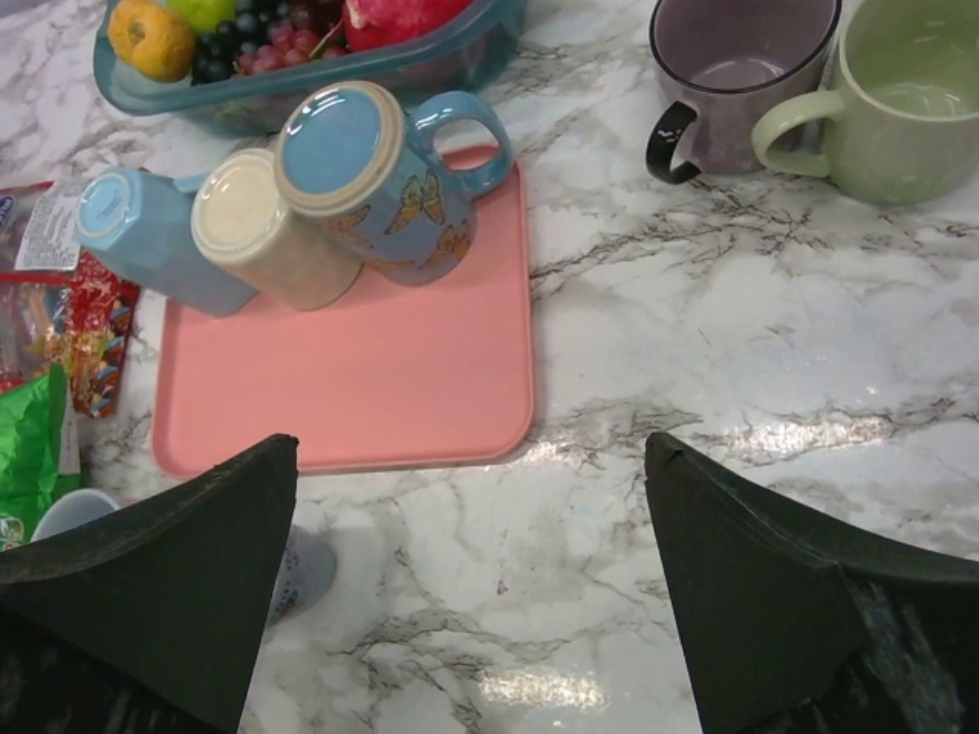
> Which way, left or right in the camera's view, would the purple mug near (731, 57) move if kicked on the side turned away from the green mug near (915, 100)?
Right.
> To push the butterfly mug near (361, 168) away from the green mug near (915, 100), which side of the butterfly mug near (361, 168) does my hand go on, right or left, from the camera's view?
Right.
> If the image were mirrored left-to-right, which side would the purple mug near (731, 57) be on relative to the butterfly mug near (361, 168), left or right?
Left.
